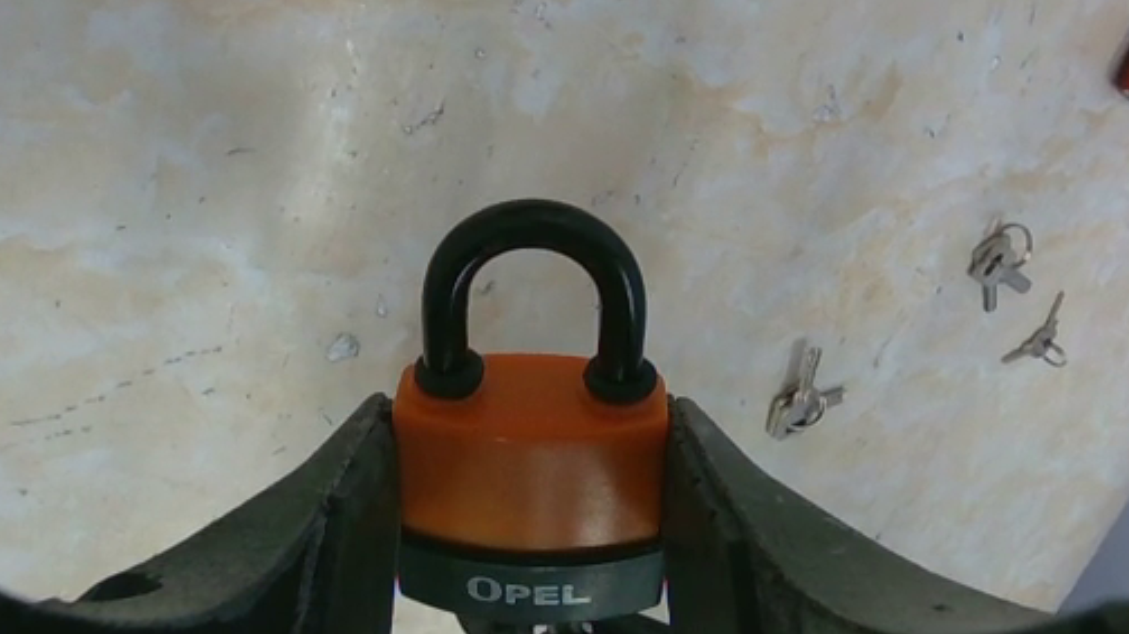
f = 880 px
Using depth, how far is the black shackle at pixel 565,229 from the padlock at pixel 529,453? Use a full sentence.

Between the black shackle at pixel 565,229 and the padlock at pixel 529,453, the distance is 0.034 meters.

